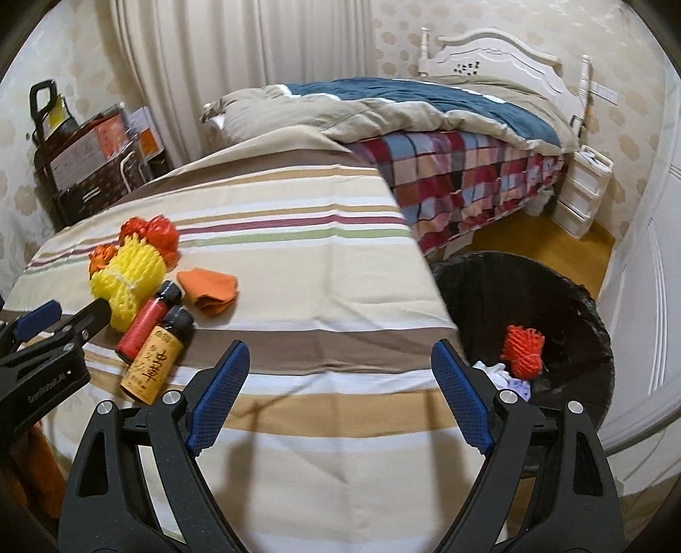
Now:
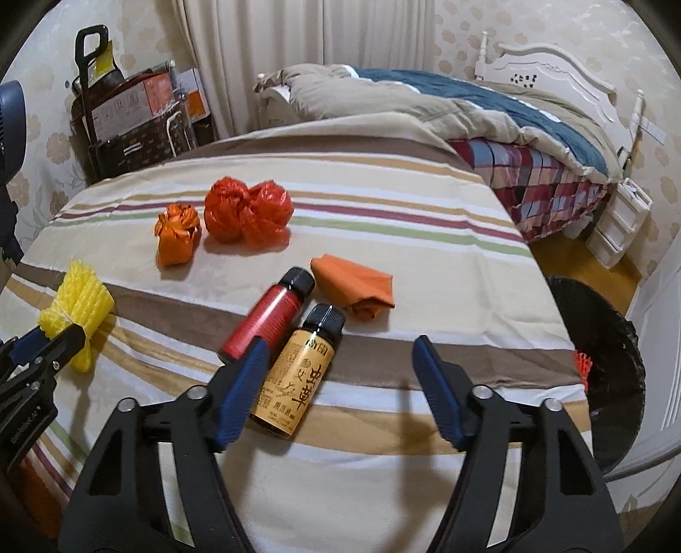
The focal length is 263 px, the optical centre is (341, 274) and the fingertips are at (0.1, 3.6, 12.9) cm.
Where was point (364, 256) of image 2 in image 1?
[232, 264]
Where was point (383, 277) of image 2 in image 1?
[228, 279]
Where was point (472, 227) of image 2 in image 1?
[340, 219]
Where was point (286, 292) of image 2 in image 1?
[158, 301]
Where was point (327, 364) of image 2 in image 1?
[177, 351]
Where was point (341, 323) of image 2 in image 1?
[189, 320]
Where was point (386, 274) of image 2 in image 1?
[232, 276]
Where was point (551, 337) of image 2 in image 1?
[413, 315]
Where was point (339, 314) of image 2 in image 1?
[185, 313]
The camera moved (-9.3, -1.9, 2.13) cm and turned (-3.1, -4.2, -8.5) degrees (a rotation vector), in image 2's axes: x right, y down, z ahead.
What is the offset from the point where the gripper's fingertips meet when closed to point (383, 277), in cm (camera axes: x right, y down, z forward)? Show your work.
Same point in image 1: (228, 279)
Lens distortion: small
Corrected for the turn = (228, 279) rotated by (3.1, 4.2, 8.5) degrees = (251, 250)
Shift in x = 251 - 383 = -132 px
Pixels from centre = 251 - 341 = -90 px
Depth = (focal length * move right - pixels from centre * move ahead) / shift = (263 * (-9.3) - (-90) * 2.13) / (-132) = (-2445.9 - (-191.7)) / (-132) = -2254.2 / (-132) = 17.1 cm
Right of the camera = (x - centre x) * depth / focal length = (383 - 341) * 17.1 / 263 = 2.7 cm
Down from the camera = (y - centre y) * depth / focal length = (277 - 274) * 17.1 / 263 = 0.2 cm
Offset = (right, down, depth) - fingertips = (2.7, 0.2, 17.1) - (0.1, 3.6, 12.9) = (2.6, -3.4, 4.2) cm
Between the fingers? no
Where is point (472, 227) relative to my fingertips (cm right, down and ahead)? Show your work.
Same point in image 1: (340, 219)
Lens distortion: too large to triangulate
Depth ~ 21.3 cm
Right of the camera ~ 11.8 cm
Down from the camera ~ -4.2 cm
Offset = (right, down, depth) - fingertips = (11.8, -4.2, 21.3) - (0.1, 3.6, 12.9) = (11.7, -7.8, 8.4) cm
Between the fingers? no
